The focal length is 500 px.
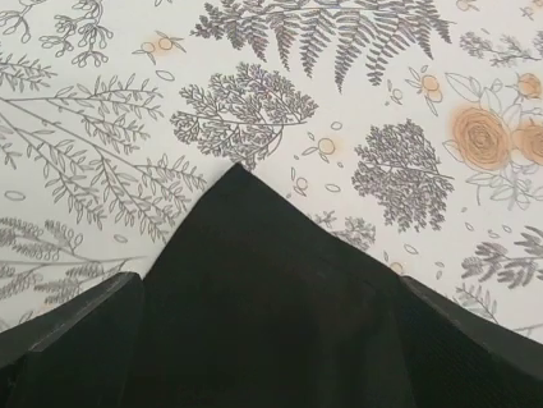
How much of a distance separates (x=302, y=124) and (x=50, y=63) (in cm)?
12.3

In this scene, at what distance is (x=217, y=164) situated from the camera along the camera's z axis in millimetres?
241

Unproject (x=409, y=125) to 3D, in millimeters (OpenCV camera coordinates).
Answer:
(76, -43, 279)

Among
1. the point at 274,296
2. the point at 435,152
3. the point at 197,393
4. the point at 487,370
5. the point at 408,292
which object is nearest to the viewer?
the point at 487,370

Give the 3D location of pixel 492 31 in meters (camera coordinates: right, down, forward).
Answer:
(0.139, -0.108, 0.318)

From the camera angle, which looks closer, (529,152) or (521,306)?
(521,306)

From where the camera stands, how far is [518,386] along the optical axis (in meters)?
0.07

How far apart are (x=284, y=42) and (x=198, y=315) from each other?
0.15m

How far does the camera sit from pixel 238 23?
0.27 m

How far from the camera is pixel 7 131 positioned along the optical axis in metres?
0.22

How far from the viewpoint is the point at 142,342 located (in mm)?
207

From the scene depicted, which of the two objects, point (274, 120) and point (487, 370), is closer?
point (487, 370)

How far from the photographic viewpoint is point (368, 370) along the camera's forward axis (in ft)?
0.74

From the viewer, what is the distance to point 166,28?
254mm

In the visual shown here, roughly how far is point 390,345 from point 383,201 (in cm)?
7.3

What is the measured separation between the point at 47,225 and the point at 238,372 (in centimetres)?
10.3

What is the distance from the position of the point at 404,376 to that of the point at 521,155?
6.05 inches

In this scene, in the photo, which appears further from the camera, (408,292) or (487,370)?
(408,292)

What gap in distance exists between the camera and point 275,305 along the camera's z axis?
22.6cm

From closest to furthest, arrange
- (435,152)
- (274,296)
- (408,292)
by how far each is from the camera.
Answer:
(408,292) < (274,296) < (435,152)

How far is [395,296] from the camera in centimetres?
24.3

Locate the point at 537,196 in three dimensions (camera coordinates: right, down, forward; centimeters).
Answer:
(15.4, -0.4, 29.0)

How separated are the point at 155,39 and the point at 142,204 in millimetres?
85
